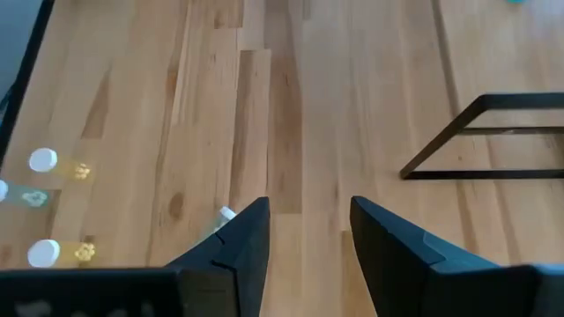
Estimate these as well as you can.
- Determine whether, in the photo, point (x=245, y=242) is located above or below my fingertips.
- In the photo, point (x=245, y=242) is below the fingertips.
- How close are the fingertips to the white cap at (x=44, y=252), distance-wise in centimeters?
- Around 31.3 cm, I'd say.
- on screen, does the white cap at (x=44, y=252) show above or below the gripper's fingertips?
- The white cap at (x=44, y=252) appears below the gripper's fingertips in the shot.
